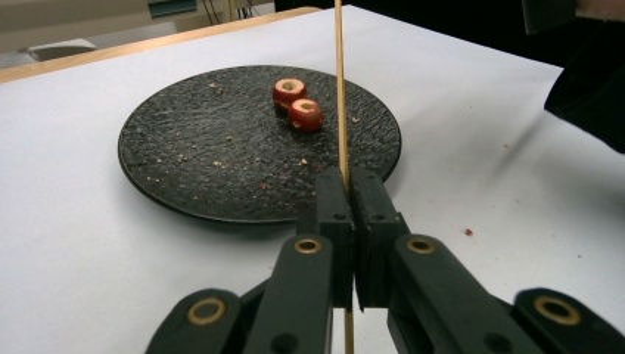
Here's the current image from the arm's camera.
Q: Estimate the distance that separates the point at (56, 332) and the point at (295, 99). I need it in centimetres. Spell it out.
A: Twenty-two centimetres.
Q: If I'm looking through this camera, how far away is the plate at (221, 148) in centimetres? Spell it out.
A: Twenty-four centimetres.
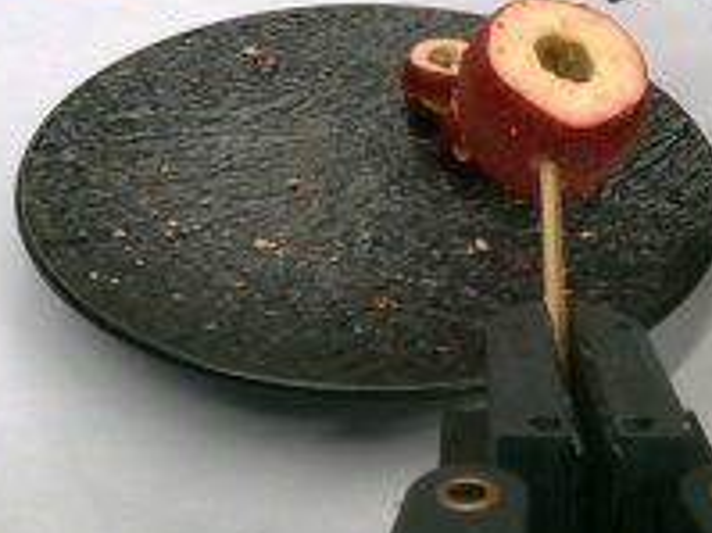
Q: Estimate the distance that separates the point at (41, 187) and the black round plate at (259, 219). I need it in centimetres. Spell it out.
A: Six centimetres.
Q: If I'm looking through this camera, how far away is the black round plate at (259, 219) in centimetres? Spell it out.
A: Twenty-four centimetres.
